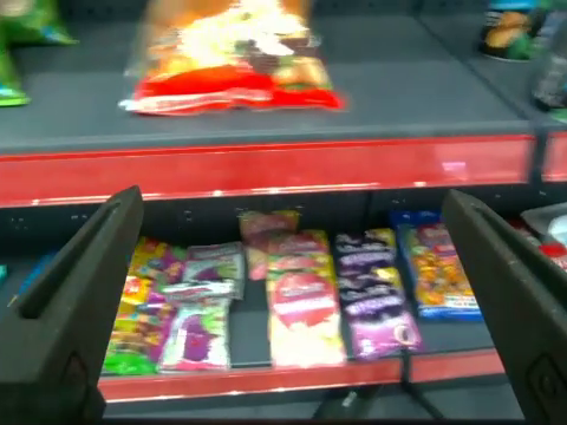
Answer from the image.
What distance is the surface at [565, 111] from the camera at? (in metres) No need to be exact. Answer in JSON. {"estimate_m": 0.33}
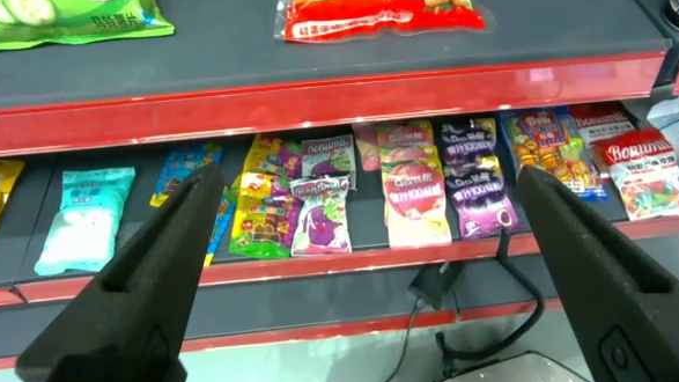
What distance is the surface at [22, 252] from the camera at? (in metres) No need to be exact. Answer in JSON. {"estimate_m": 0.78}
